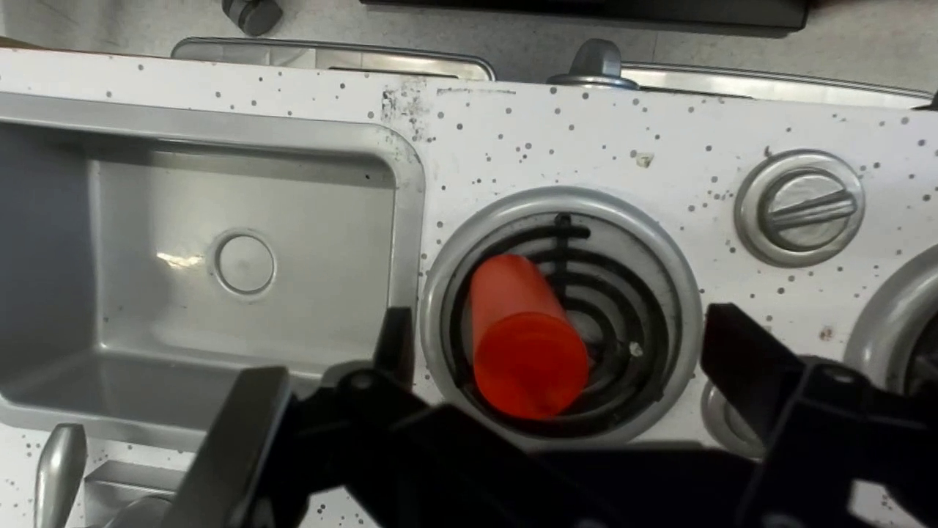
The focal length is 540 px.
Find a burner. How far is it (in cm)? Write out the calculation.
Position in the image: (604, 254)
Endpoints: (559, 438), (562, 188)
Size in pixels = sqrt((562 - 559)^2 + (438 - 188)^2) = 250 px
Actual size: about 12.2 cm
Distance = focal length * actual size / size in pixels = 540 * 12.2 / 250 = 26.4 cm
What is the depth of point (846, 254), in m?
0.244
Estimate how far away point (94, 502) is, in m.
0.292
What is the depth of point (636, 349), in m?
0.249
